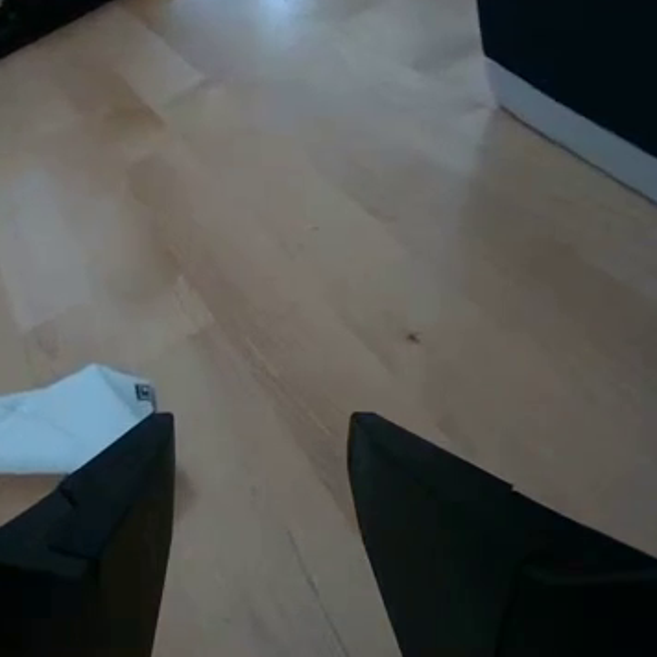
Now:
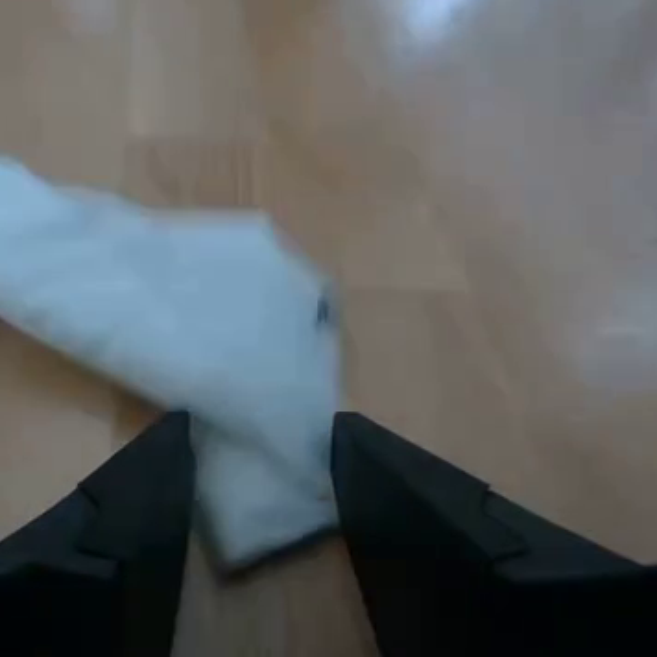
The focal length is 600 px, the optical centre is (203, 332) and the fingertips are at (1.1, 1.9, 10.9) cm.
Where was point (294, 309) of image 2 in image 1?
[124, 403]
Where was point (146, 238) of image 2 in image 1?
[41, 404]
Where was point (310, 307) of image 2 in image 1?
[132, 393]
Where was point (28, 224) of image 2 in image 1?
out of view
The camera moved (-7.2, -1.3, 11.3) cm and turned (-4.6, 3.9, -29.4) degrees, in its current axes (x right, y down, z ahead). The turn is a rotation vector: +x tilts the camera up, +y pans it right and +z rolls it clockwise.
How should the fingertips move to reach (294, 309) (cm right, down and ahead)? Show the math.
Same point in image 1: (124, 403)
Lens distortion: small
Without the rotation = (124, 403) rotated by (4.6, -3.9, 29.4) degrees = (71, 299)
Disparity in x = 71 - 294 = -223 px
Pixels from centre = 71 - 203 = -132 px
Depth = (focal length * move right - pixels from centre * move ahead) / disparity = (600 * (-7.2) - (-132) * 11.3) / (-223) = (-4320 - (-1491.6)) / (-223) = -2828.4 / (-223) = 12.7 cm
Right of the camera = (x - centre x) * depth / focal length = (294 - 203) * 12.7 / 600 = 1.9 cm
Down from the camera = (y - centre y) * depth / focal length = (309 - 332) * 12.7 / 600 = -0.5 cm
From the fingertips = (right, down, depth) - fingertips = (1.9, -0.5, 12.7) - (1.1, 1.9, 10.9) = (0.8, -2.4, 1.8) cm
If I closed now, would that point be between the fingertips? no
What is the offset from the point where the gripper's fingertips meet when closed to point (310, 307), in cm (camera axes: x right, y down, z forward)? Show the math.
Same point in image 1: (132, 393)
Lens distortion: small
Without the rotation = (132, 393) rotated by (4.6, -3.9, 29.4) degrees = (83, 294)
Disparity in x = 83 - 310 = -227 px
Pixels from centre = 83 - 203 = -120 px
Depth = (focal length * move right - pixels from centre * move ahead) / disparity = (600 * (-7.2) - (-120) * 11.3) / (-227) = (-4320 - (-1356)) / (-227) = -2964 / (-227) = 13.1 cm
Right of the camera = (x - centre x) * depth / focal length = (310 - 203) * 13.1 / 600 = 2.3 cm
Down from the camera = (y - centre y) * depth / focal length = (307 - 332) * 13.1 / 600 = -0.5 cm
From the fingertips = (right, down, depth) - fingertips = (2.3, -0.5, 13.1) - (1.1, 1.9, 10.9) = (1.2, -2.4, 2.2) cm
If I closed now, would that point be between the fingertips? no
